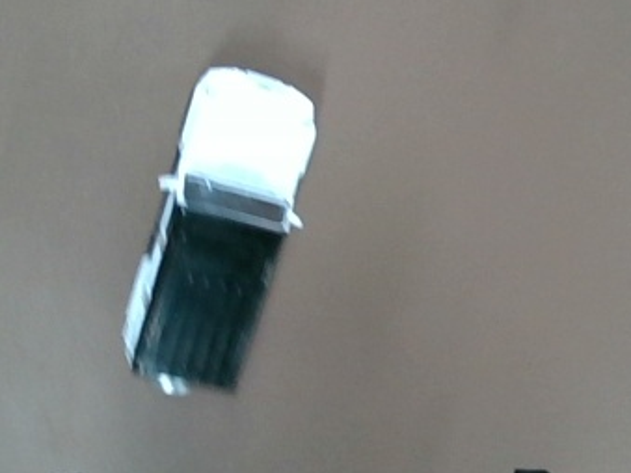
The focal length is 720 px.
Operator: depth from camera for pixel (x=233, y=431)
Tell me briefly.
Robot: The depth is 35.4 centimeters.
Operator: Pixel (x=596, y=274) — depth? Tell me briefly.
Robot: Its depth is about 36.5 centimeters.
Operator: How far is it from pixel (x=395, y=444) over to pixel (x=233, y=431)? Tell me briefly.
Robot: About 8.4 centimeters apart.
Operator: please estimate depth for pixel (x=455, y=451)
Tell me briefly.
Robot: Roughly 38.0 centimeters from the viewpoint.
